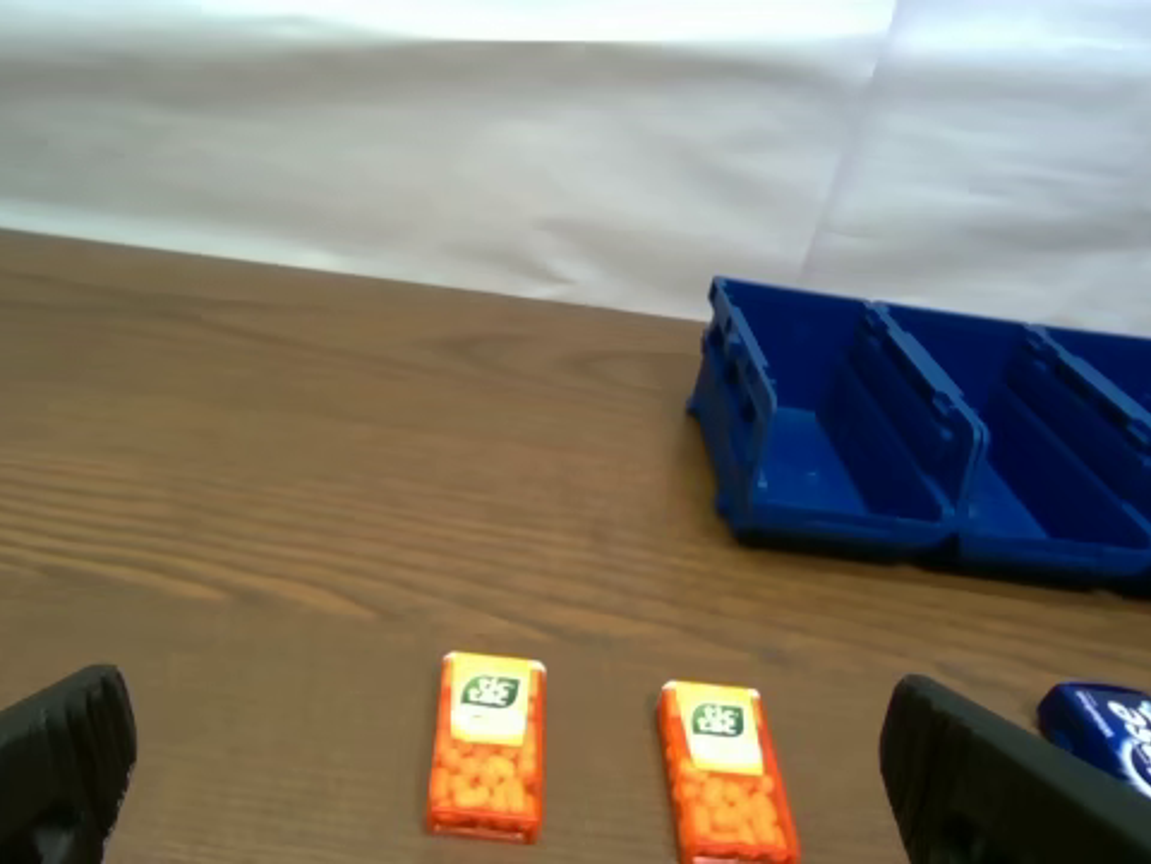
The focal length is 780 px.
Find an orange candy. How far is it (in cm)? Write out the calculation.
Pixel: (490, 733)
Edges: (436, 742), (541, 752)
Size in pixels = sqrt((541 - 436)^2 + (752 - 742)^2) = 105 px
Physical size ≈ 3.6 cm
Distance from the camera = focal length * physical size / size in pixels = 780 * 3.6 / 105 = 26.7 cm
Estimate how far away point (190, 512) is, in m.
0.360
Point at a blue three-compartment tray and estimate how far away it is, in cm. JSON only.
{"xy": [1109, 478], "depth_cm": 38.5}
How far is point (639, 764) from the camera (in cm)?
27.6
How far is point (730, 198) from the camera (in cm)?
54.6
